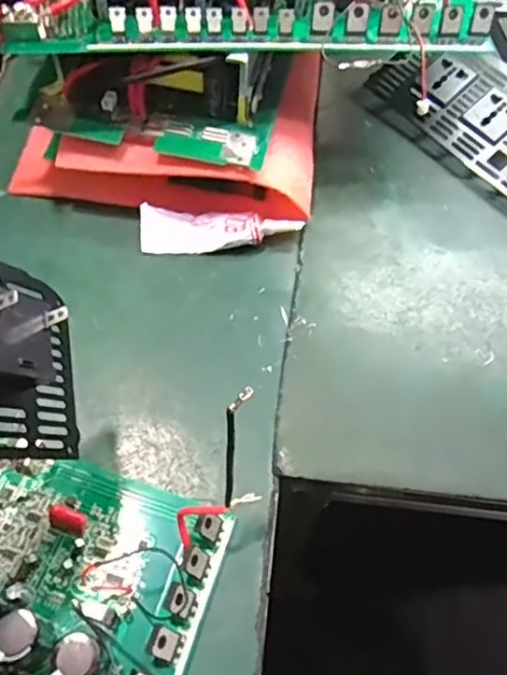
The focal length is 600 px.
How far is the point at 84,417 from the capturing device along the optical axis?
395 millimetres

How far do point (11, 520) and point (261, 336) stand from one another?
7.95 inches

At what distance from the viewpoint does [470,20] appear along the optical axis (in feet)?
1.405

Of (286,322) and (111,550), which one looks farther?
(286,322)

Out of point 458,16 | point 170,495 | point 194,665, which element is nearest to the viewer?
point 194,665

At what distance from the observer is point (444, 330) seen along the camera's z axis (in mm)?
439

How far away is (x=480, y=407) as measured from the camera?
0.409 meters

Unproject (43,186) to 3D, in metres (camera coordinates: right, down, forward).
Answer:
(-0.166, -0.119, 0.480)

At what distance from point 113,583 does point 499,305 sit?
33.1 cm

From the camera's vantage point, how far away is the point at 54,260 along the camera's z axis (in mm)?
458

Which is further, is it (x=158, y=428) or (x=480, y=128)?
(x=480, y=128)

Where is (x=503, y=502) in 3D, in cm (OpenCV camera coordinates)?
(15.9, 10.6, 38.0)

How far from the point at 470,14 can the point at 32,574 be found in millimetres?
465

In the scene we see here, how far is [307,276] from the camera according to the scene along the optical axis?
1.511 ft

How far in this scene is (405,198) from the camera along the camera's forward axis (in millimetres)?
499

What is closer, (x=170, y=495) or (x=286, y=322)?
(x=170, y=495)

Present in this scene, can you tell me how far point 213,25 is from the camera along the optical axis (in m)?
0.403

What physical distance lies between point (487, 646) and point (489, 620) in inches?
0.76

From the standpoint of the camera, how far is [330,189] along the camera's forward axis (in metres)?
0.501

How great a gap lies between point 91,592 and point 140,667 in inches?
1.92

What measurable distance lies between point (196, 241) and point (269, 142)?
0.091 m

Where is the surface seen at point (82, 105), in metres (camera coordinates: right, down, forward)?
(-0.126, -0.171, 0.451)

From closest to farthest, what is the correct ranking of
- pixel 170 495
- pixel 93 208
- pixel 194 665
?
1. pixel 194 665
2. pixel 170 495
3. pixel 93 208
